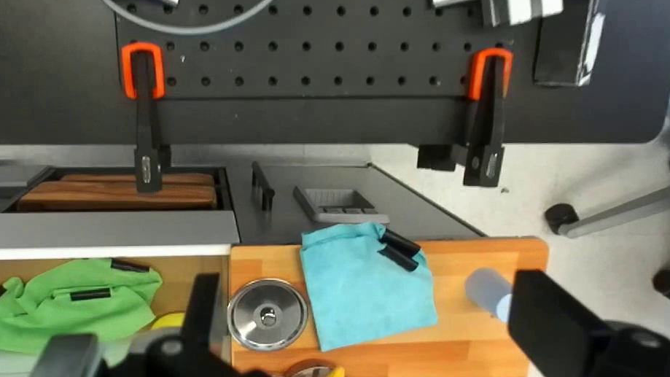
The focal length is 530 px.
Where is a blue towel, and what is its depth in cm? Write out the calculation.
Location: (371, 299)
Edges: (307, 293), (427, 266)
Apparent span = sqrt((427 - 307)^2 + (293 - 266)^2) = 123 px
Real span: about 15.3 cm
Depth = focal length * real span / apparent span = 530 * 15.3 / 123 = 65.9 cm
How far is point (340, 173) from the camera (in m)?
1.12
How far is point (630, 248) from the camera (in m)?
1.38
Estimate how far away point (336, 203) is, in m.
0.91
